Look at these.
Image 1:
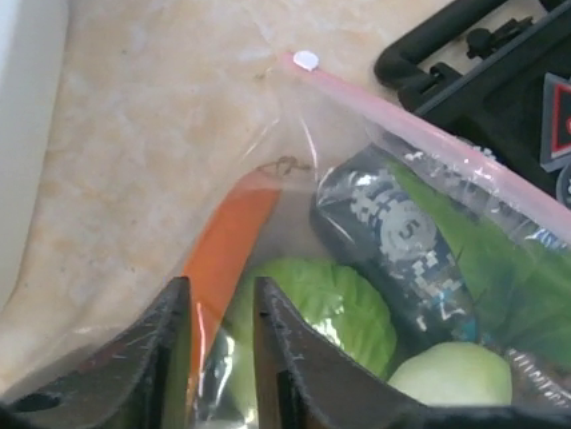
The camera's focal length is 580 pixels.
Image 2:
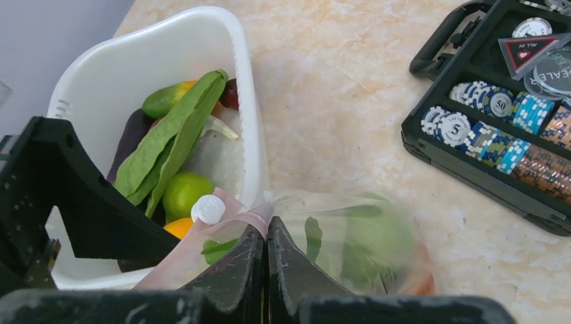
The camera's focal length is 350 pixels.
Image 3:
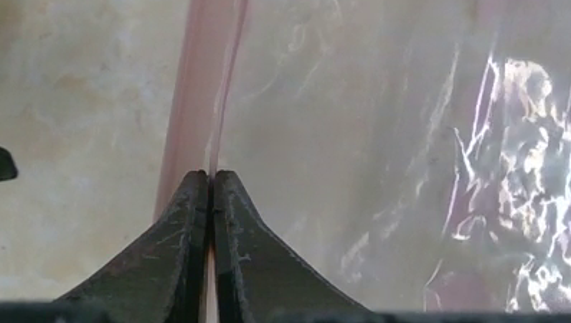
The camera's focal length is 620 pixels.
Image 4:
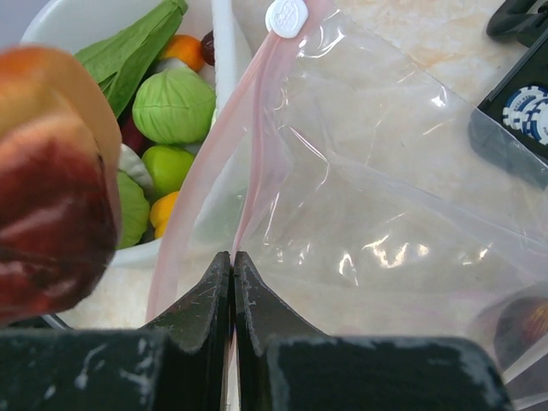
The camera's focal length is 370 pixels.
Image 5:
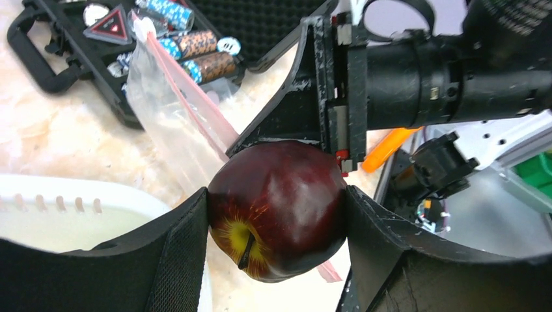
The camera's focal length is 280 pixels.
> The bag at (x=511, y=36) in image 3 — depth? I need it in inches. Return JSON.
{"result_in": 10.3}
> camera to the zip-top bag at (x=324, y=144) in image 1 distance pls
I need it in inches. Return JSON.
{"result_in": 14.3}
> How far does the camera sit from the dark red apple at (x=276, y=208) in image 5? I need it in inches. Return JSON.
{"result_in": 4.6}
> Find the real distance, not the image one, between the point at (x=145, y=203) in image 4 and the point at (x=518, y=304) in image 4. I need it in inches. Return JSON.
{"result_in": 13.7}
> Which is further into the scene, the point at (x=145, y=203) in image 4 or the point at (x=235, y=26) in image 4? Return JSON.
{"result": "point at (x=145, y=203) in image 4"}
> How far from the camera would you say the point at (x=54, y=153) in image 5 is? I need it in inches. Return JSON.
{"result_in": 13.8}
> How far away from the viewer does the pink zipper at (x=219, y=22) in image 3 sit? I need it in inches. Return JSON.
{"result_in": 11.9}
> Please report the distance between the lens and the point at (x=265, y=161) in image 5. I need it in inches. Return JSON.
{"result_in": 5.0}
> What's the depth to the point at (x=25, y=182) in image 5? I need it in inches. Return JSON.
{"result_in": 7.6}
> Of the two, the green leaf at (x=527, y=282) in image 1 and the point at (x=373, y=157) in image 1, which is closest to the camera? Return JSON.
{"result": "green leaf at (x=527, y=282) in image 1"}
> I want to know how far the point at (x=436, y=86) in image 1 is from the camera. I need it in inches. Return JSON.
{"result_in": 14.2}
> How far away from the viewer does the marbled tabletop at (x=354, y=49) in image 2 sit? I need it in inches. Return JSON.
{"result_in": 21.7}
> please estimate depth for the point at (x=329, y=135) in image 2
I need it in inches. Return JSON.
{"result_in": 19.7}
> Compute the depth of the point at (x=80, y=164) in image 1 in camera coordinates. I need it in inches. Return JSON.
{"result_in": 15.3}
